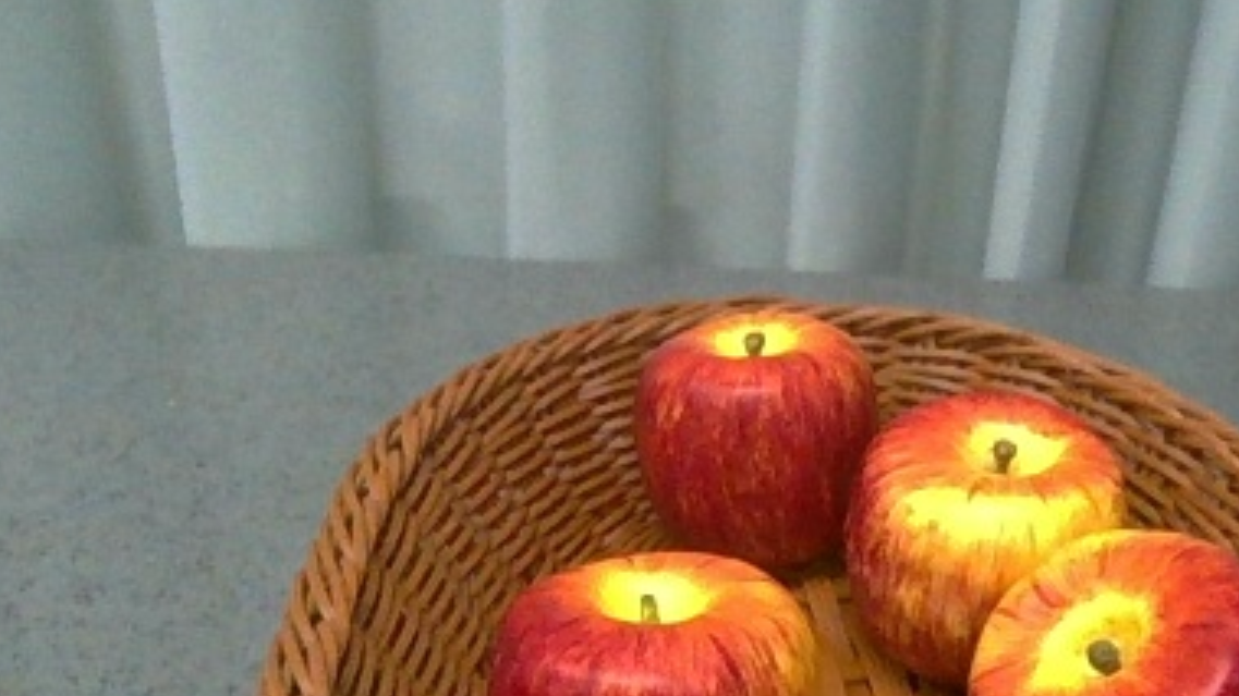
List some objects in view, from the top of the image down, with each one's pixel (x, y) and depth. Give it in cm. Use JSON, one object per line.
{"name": "red apple", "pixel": [753, 429], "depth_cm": 34.1}
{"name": "red apple", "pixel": [962, 495], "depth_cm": 30.9}

